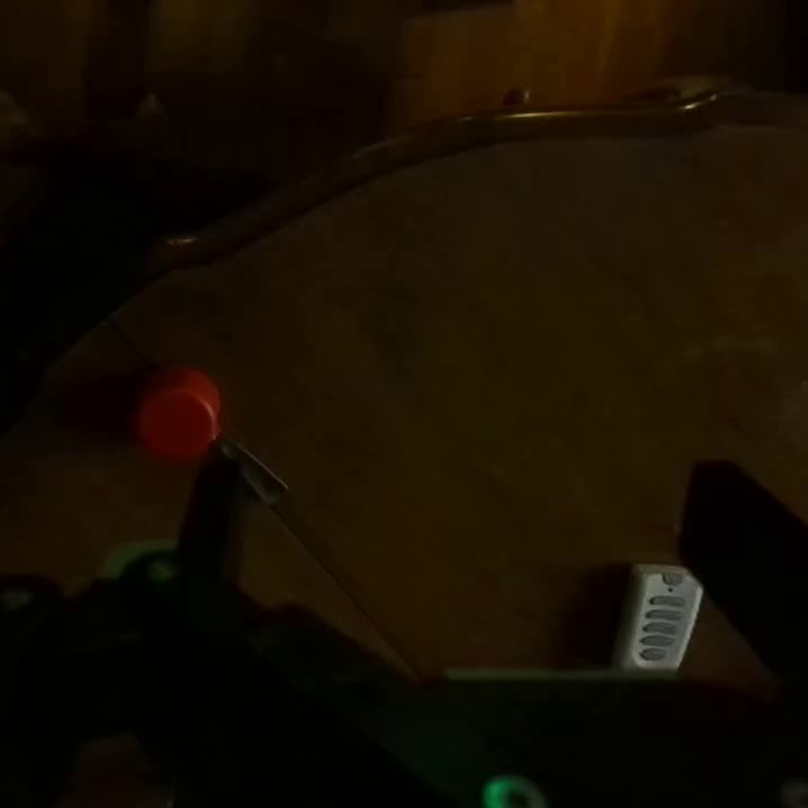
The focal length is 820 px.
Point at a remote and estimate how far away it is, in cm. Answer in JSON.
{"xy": [663, 596], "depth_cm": 59.5}
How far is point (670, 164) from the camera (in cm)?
50.1
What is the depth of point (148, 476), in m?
0.570
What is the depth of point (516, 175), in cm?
50.4
